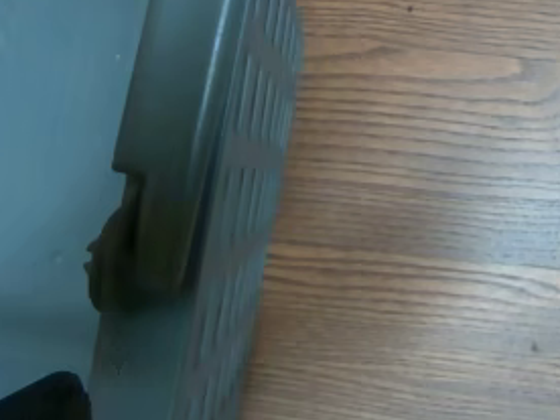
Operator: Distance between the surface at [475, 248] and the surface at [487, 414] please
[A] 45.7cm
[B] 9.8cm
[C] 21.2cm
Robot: [B]
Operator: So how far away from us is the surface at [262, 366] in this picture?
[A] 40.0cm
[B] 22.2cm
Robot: [A]
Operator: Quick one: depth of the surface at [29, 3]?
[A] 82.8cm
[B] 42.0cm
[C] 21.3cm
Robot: [B]
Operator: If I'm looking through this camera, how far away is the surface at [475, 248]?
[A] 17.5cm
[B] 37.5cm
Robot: [B]
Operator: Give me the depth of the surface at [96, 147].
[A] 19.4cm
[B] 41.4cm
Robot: [B]
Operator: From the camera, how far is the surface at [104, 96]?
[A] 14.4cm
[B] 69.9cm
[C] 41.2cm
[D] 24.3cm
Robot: [C]
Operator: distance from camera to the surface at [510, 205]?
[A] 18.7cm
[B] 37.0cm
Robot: [B]
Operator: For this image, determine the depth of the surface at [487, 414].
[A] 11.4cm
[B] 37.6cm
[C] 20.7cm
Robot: [B]
